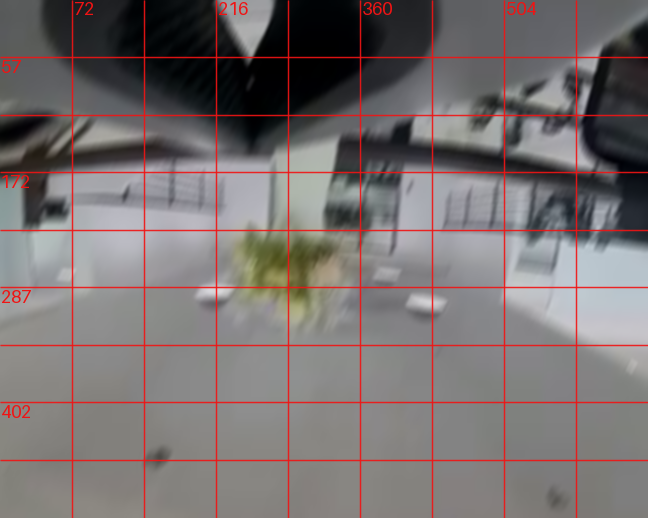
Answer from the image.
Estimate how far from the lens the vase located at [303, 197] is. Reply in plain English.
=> Approximately 1.4 feet.
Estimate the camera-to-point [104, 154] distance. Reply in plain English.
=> It's about 3.2 feet away.
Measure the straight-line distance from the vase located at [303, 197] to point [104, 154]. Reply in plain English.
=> I'd say 3.1 feet.
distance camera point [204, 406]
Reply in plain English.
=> Depth: 10.6 feet.
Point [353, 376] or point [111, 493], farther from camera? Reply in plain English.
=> It's point [353, 376].
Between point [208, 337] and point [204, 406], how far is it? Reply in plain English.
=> Roughly 5.2 feet in a straight line.
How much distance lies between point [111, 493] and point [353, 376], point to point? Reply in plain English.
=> About 10.4 feet.
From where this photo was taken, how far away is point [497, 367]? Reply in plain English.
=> It's about 14.3 feet away.
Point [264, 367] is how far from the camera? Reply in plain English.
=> I'd estimate 13.5 feet.
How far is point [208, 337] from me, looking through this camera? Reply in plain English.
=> That's 15.3 feet.
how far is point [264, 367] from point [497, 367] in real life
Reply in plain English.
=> I'd say 10.9 feet.
